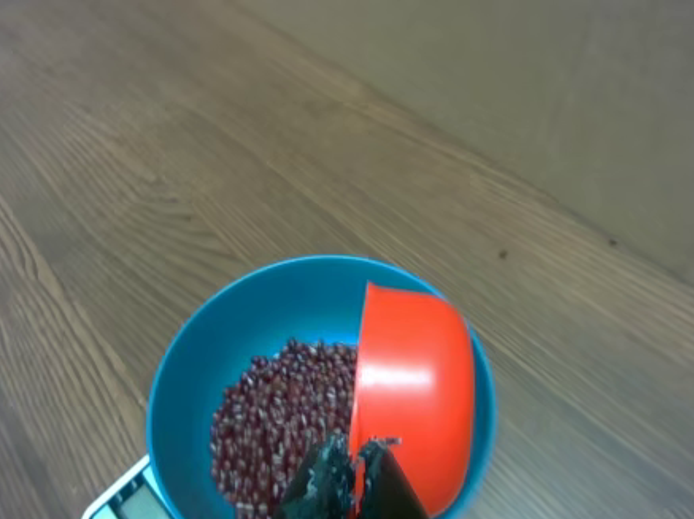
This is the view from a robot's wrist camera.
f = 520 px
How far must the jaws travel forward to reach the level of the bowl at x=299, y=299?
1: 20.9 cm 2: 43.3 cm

1

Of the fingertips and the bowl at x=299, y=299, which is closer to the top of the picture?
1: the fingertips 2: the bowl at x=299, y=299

2

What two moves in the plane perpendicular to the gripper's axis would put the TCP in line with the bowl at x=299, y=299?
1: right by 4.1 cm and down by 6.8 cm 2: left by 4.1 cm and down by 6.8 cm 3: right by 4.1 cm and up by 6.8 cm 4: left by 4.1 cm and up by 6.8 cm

2

